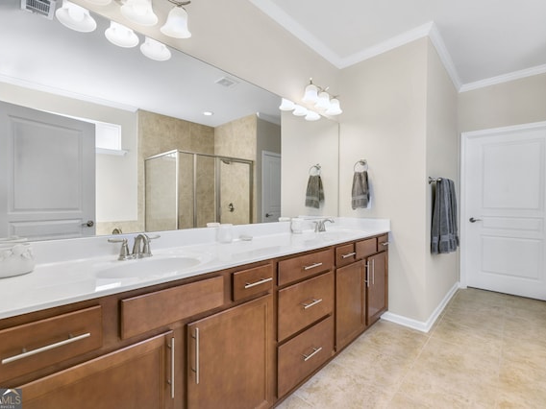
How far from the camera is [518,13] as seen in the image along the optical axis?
7.06 ft

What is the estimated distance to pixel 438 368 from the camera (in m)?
1.82

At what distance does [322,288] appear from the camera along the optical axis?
5.49ft

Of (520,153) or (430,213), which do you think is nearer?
(430,213)

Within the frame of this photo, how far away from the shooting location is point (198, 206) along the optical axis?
1.68 m

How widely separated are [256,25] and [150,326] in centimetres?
207

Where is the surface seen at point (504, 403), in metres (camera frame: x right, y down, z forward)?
(1.26, 1.09, 1.50)

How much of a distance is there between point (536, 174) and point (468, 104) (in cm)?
108

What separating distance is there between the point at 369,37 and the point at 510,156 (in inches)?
86.7

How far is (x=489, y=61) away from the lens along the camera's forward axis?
284cm

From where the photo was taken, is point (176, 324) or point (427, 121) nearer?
point (176, 324)

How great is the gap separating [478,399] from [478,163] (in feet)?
9.05

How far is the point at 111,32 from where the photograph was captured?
130cm

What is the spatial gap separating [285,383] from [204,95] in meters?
1.73

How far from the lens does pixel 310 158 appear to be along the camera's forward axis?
257cm

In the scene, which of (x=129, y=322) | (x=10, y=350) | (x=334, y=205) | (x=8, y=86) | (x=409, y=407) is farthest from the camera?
(x=334, y=205)

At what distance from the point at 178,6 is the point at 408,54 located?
1.97 m

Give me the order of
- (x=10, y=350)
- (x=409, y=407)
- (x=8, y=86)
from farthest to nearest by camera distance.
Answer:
(x=409, y=407), (x=8, y=86), (x=10, y=350)

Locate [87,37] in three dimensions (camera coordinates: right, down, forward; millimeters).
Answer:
(-858, -772, 1239)

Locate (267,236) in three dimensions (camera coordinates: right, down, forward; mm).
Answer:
(-42, 249, 2083)

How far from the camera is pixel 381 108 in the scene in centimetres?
255

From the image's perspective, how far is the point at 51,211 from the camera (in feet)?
3.72

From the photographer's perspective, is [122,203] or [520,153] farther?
[520,153]
